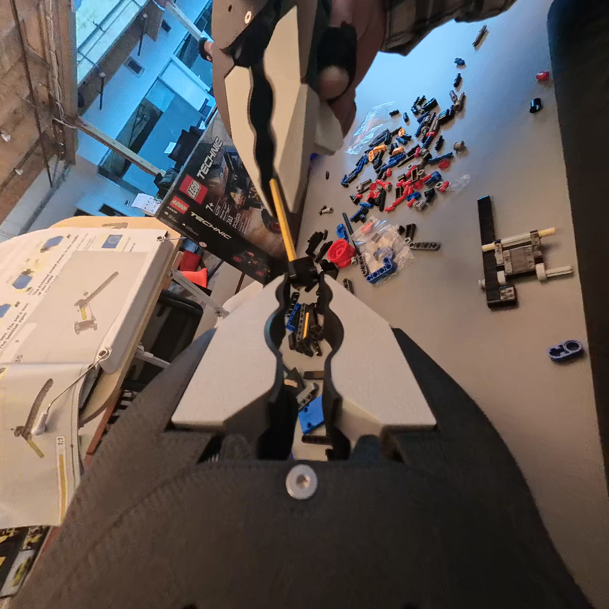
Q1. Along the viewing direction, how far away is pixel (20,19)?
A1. 3610 mm

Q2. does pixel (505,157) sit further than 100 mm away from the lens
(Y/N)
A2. Y

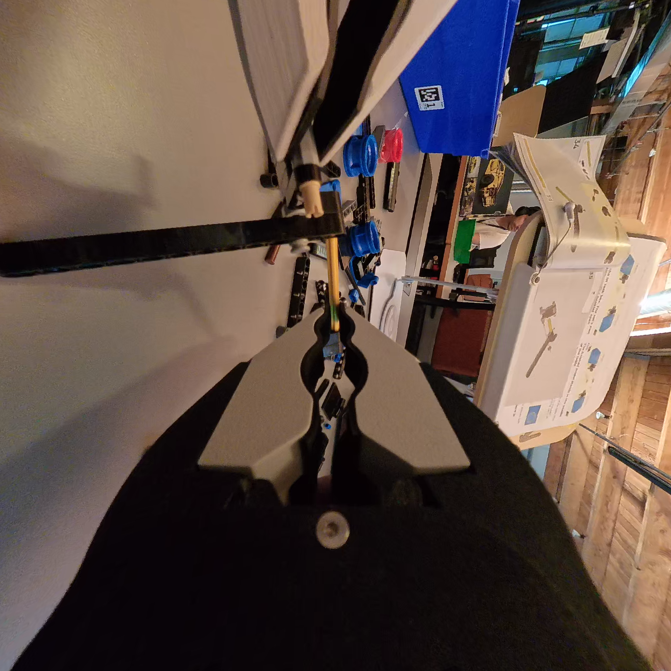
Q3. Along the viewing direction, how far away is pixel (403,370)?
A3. 91 mm

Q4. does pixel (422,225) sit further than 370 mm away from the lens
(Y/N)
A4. Y

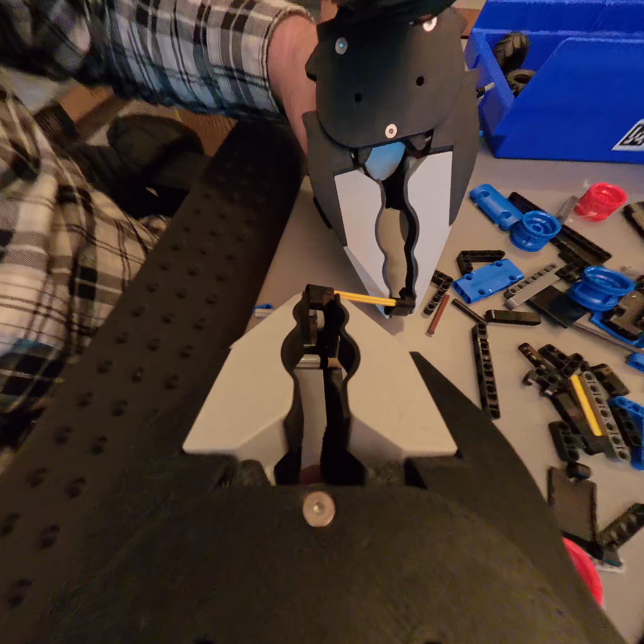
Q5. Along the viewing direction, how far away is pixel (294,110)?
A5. 174 mm

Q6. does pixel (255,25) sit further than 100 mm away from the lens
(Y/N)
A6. Y

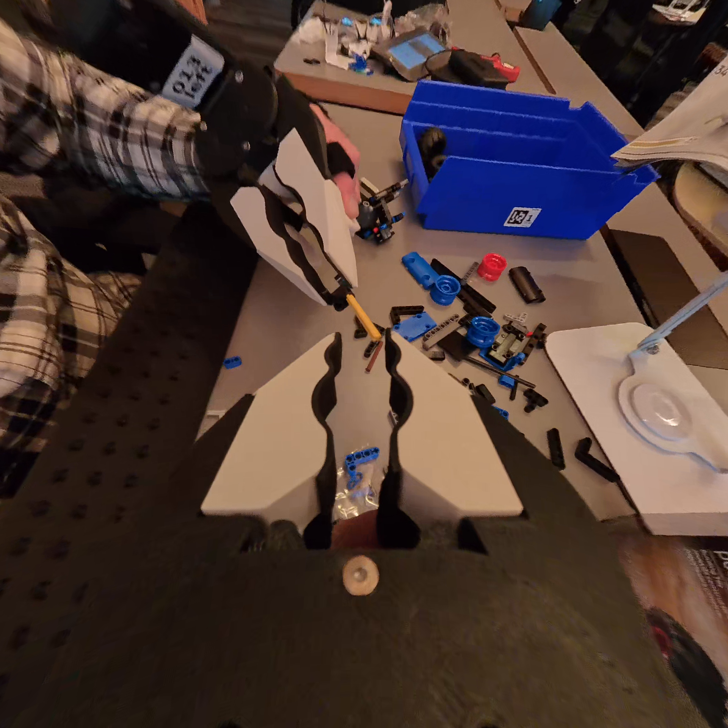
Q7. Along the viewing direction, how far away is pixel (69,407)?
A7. 239 mm

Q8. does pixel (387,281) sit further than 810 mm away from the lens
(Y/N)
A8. N

